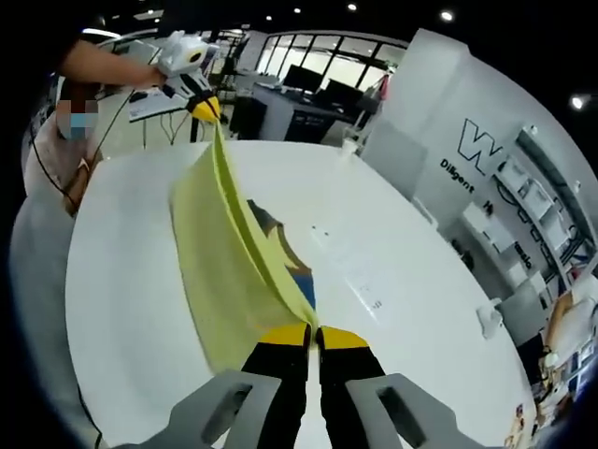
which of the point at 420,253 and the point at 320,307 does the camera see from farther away The point at 420,253.
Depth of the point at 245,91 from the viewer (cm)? 361 cm.
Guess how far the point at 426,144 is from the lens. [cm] 192 cm.
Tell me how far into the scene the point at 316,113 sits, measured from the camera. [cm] 195 cm.
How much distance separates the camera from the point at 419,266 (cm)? 52 cm.
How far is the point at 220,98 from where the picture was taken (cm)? 322 cm.
